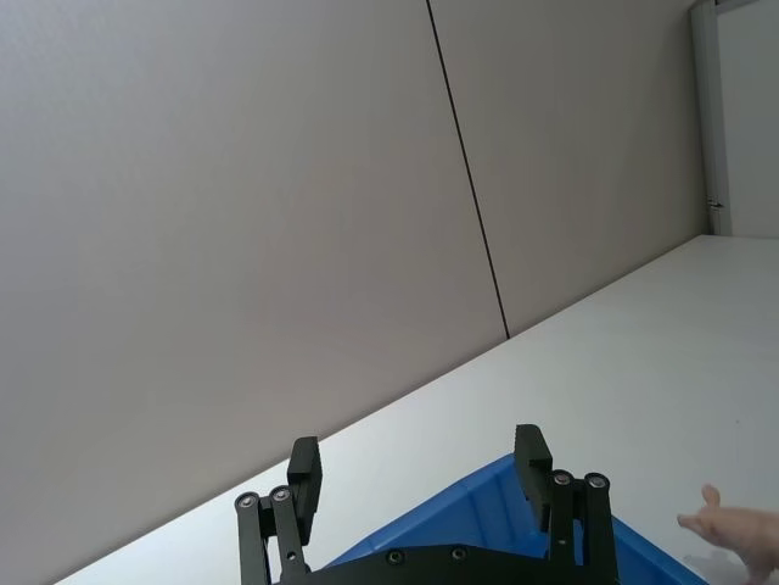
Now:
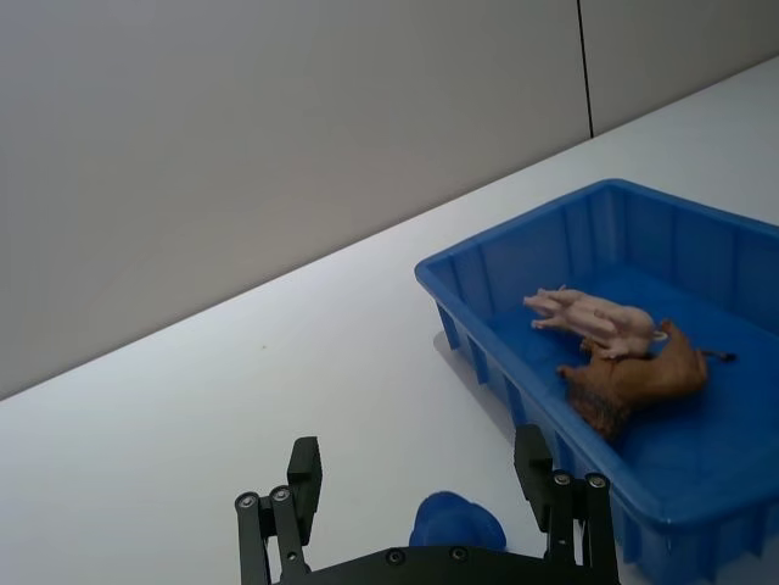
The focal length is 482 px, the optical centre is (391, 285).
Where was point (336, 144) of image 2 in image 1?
[237, 372]
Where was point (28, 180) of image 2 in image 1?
out of view
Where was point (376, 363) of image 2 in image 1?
out of view
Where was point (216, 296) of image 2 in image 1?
[84, 561]
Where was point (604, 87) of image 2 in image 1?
[514, 290]
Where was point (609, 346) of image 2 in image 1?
out of view
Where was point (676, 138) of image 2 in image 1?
[586, 347]
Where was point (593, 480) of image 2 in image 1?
on the gripper
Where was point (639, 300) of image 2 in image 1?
out of view
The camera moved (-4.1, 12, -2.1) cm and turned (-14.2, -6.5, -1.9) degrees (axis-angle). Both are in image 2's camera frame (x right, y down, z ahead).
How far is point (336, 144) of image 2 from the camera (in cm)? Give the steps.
Same point in image 1: (237, 372)
Lens distortion: small
With the camera's turn undone = (237, 372) rotated by (14.2, 6.5, 1.9) degrees = (296, 247)
Shift in y = 247 − 144 = 103 px
Pixels from centre = 247 − 285 = -38 px
Depth = (focal length × move down − pixels from centre × move ahead) / shift = (482 × 12 − (-38) × (-2.1)) / 103 = (5784 − 79.8) / 103 = 5704.2 / 103 = 55.4 cm
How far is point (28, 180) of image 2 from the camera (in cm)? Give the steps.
Same point in image 1: out of view, so can't triangulate
Depth ≈ 45.6 cm
